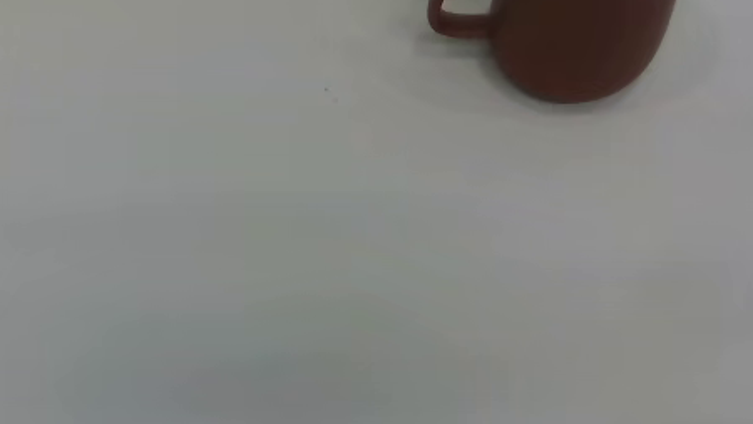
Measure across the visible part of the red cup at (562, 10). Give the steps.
Physical size ≈ 12.0 cm
Edge pixels: (427, 10), (673, 10)
Size in the image = 673 − 427 = 246 px
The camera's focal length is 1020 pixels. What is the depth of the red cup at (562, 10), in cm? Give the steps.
Distance from the camera = focal length × physical size / size in the image = 1020 × 12.0 / 246 = 49.8 cm
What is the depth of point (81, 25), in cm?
56.0
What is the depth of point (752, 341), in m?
0.472
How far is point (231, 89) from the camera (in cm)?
54.0
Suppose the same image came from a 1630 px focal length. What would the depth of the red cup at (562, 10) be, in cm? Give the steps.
Distance from the camera = focal length × physical size / size in the image = 1630 × 12.0 / 246 = 79.5 cm
